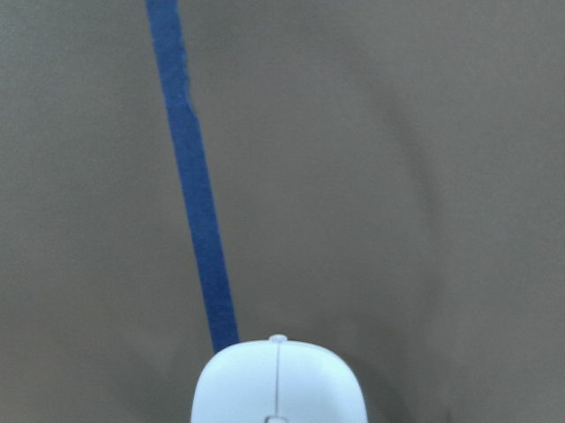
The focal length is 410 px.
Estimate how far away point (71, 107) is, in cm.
14.2
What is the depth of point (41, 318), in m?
0.157
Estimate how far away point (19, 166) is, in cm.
14.7
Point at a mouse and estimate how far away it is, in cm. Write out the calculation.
Position in the image: (275, 379)
Edges: (199, 378), (356, 378)
Size in the image = 356 - 199 = 157 px
Actual size ~ 4.8 cm
Depth = focal length * actual size / size in the image = 410 * 4.8 / 157 = 12.5 cm
